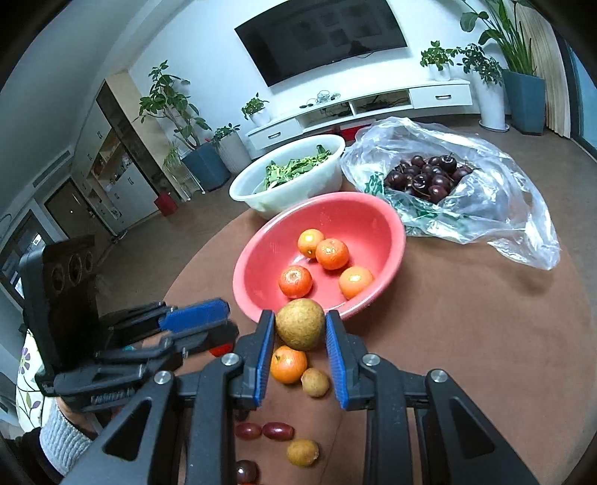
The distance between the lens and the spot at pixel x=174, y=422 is 5.2 cm.
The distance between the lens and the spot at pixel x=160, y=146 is 243.7 cm.
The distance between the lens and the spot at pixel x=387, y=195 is 26.1 cm.
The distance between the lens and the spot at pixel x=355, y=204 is 27.8 cm.
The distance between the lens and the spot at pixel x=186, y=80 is 182.0 cm.
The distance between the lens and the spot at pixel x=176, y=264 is 174.3 cm.
